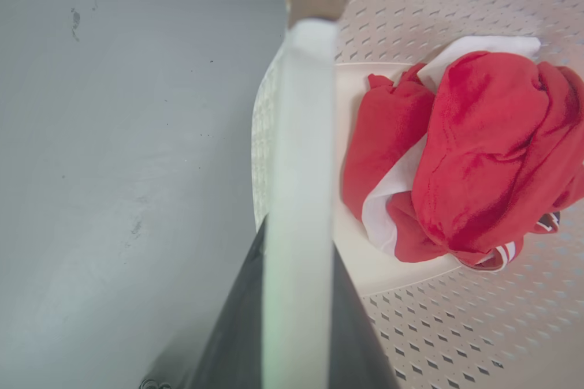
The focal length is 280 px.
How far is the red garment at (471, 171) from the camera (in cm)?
21.4
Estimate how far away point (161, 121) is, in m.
0.410
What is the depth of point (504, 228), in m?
0.212
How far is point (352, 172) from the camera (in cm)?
24.6
